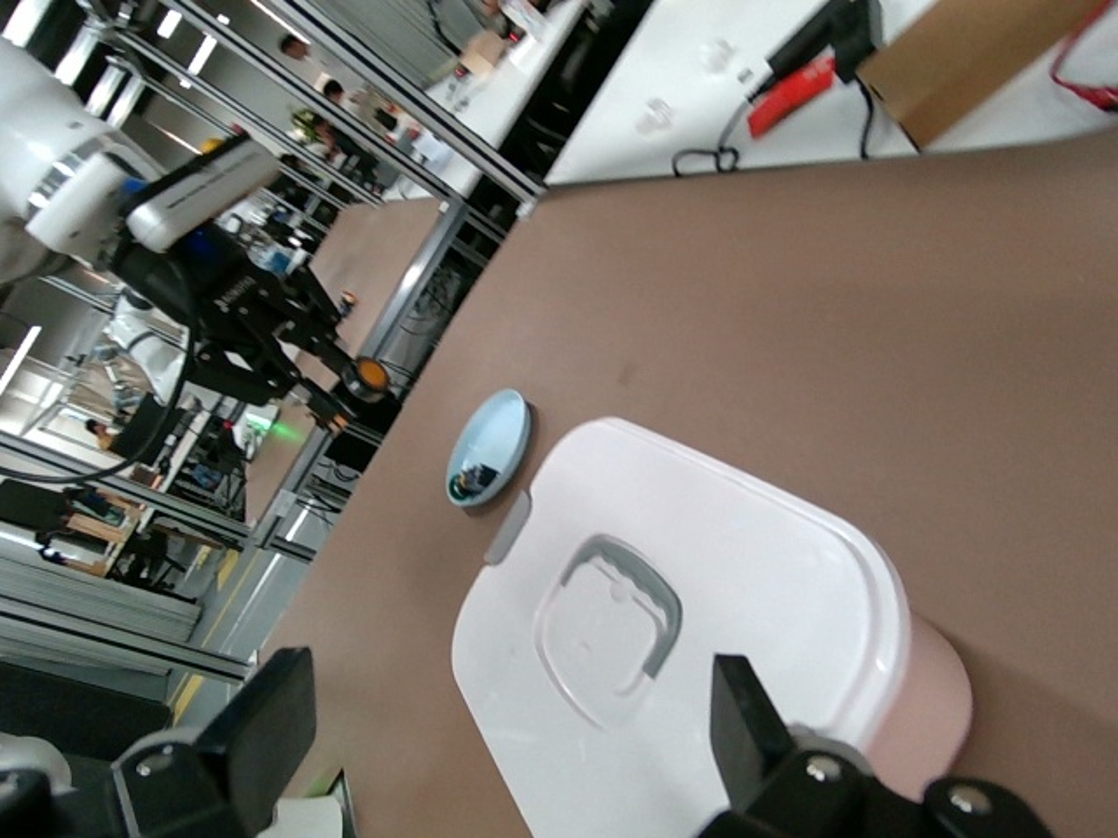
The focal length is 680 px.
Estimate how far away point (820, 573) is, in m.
0.320
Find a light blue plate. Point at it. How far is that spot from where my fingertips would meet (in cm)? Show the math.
Where the fingertips would meet: at (518, 667), depth ≈ 16.4 cm
Light blue plate: at (491, 446), depth ≈ 99.6 cm
Forward = object depth - fingertip depth = 99.6 - 16.4 = 83.2 cm
Right of the fingertips ≈ -9.5 cm
Down from the fingertips ≈ -2.4 cm
Total distance = sqrt(forward^2 + right^2 + down^2) = sqrt(83.2^2 + (-9.5)^2 + (-2.4)^2) = 83.8 cm
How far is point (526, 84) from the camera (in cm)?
206.1
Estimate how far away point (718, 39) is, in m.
1.066
